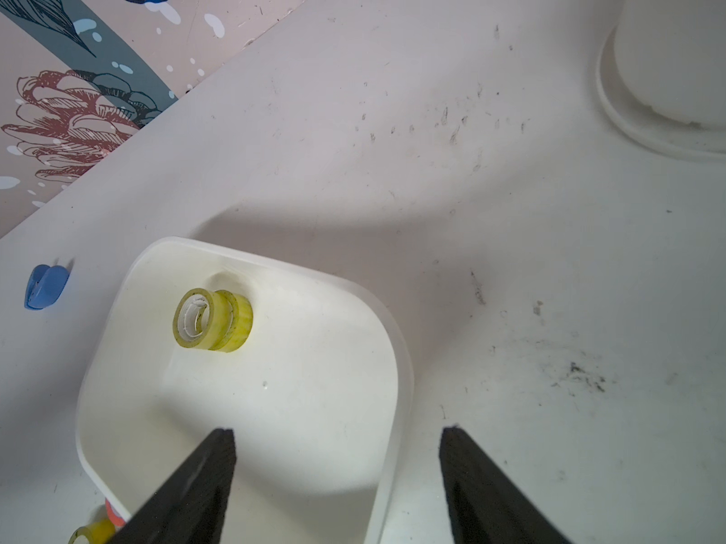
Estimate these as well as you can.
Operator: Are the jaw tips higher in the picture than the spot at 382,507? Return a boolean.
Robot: True
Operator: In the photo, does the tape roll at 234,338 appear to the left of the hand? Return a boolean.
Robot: True
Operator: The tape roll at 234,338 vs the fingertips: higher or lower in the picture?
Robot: Higher
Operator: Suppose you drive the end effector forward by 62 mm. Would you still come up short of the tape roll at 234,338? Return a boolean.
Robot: True
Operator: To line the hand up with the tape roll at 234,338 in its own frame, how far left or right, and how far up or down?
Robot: Left 84 mm and down 74 mm
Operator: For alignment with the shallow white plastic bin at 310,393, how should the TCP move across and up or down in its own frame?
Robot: Left 19 mm and down 89 mm
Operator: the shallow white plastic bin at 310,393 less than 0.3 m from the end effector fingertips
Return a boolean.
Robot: True
